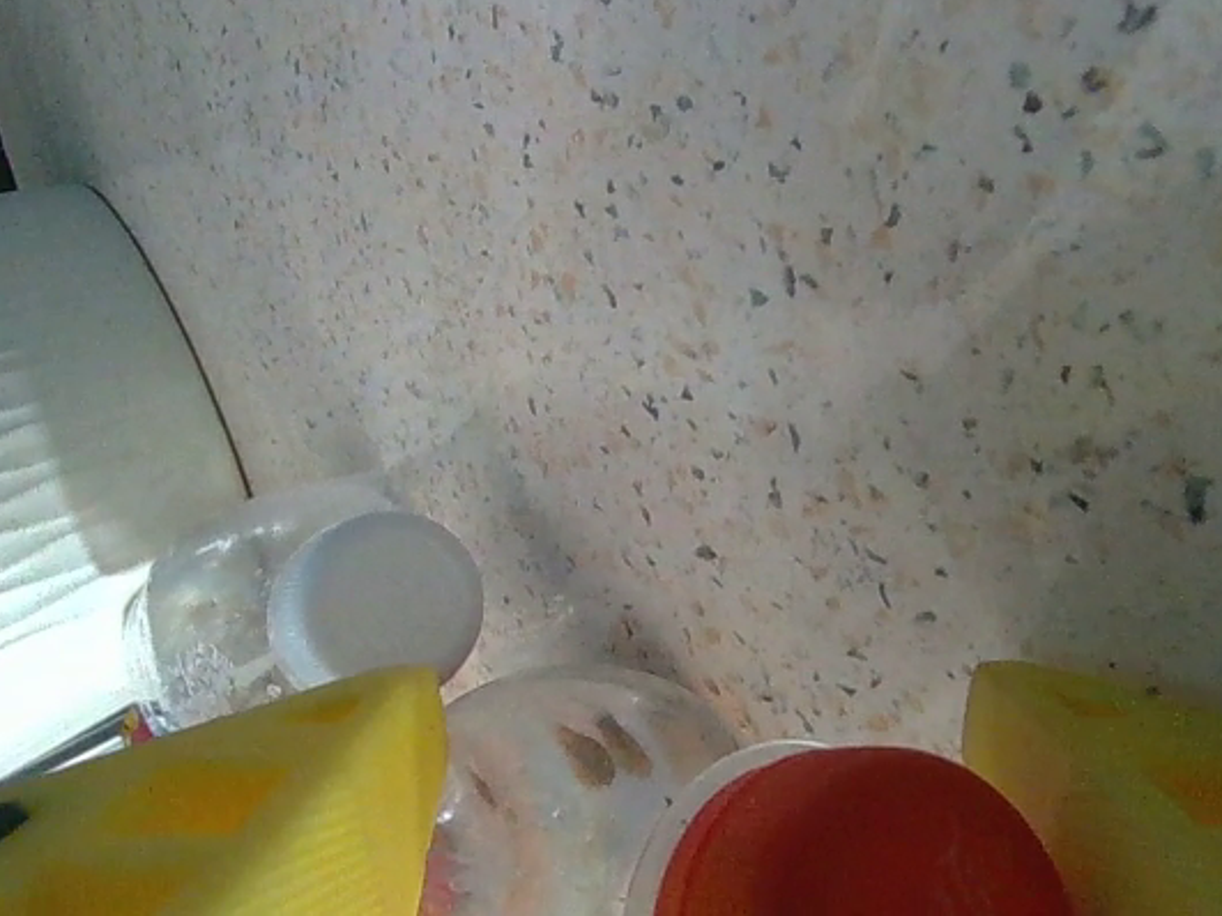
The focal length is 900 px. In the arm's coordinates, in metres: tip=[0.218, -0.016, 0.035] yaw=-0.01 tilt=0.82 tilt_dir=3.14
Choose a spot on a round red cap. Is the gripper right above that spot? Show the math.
Round red cap: at (841, 829)
Spot straight below the gripper: (861, 590)
Offset right in the picture ≈ 0.022 m, after correcting for the viewing angle (in raw pixels, the point is left of the landing spot)
Offset up in the picture ≈ 0.007 m, after correcting for the viewing angle (in raw pixels, the point is below the landing spot)
Picture right, in the arm's axes = (cos(yaw), sin(yaw)) = (cos(-0.01), sin(-0.01)) = (1.000, -0.010)
Picture up, in the arm's axes = (-sin(yaw), cos(yaw)) = (0.010, 1.000)
Move = offset right × picture right + offset up × picture up = 0.022 × (1.000, -0.010) + 0.007 × (0.010, 1.000) = (0.022, 0.007) m
Target = tip + move = (0.218, -0.016) + (0.022, 0.007) = (0.240, -0.009) m
Length of the move = √(0.022² + 0.007²) = 0.023 m
Lined up (within 0.02 m)? 0.023 ≥ 0.02, so no
